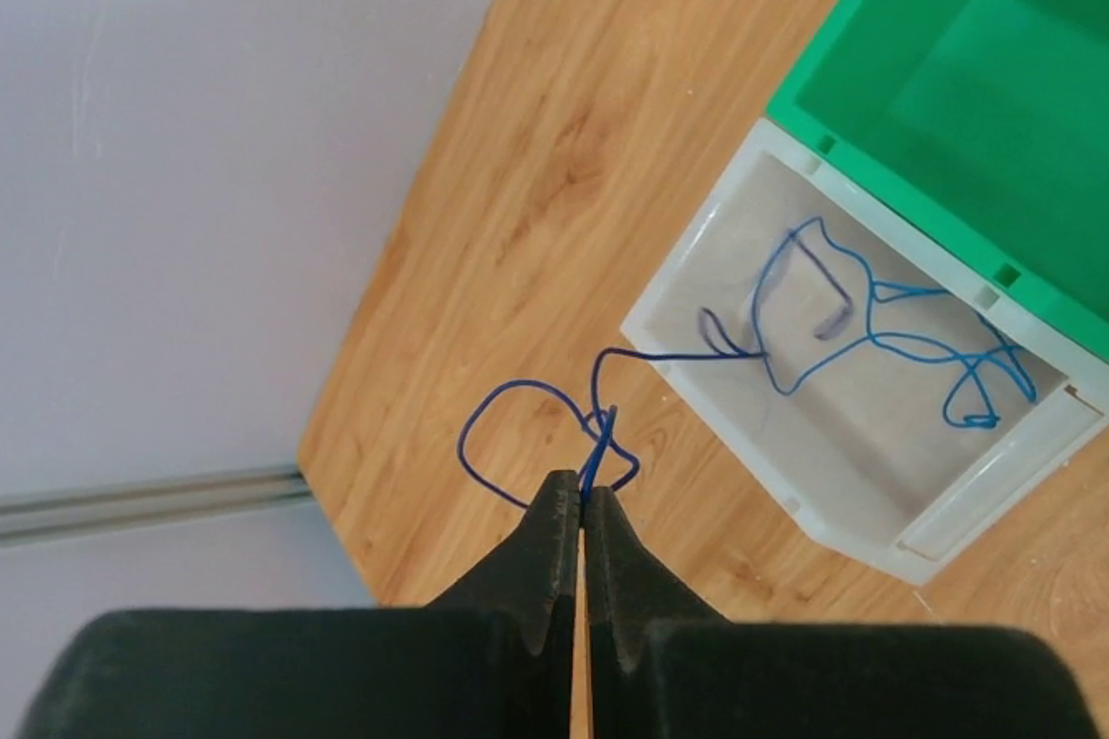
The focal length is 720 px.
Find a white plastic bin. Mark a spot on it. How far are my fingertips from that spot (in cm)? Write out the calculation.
Where the fingertips would meet: at (583, 495), depth ≈ 14.9 cm
White plastic bin: at (894, 482), depth ≈ 35.2 cm
Forward = object depth − fingertip depth = 35.2 − 14.9 = 20.3 cm
Right of the fingertips ≈ 15.2 cm
Down from the fingertips ≈ 1.9 cm
Total distance = √(forward² + right² + down²) = √(20.3² + 15.2² + 1.9²) = 25.4 cm
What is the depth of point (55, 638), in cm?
54.4
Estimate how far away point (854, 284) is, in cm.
36.1
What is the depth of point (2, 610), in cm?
54.1
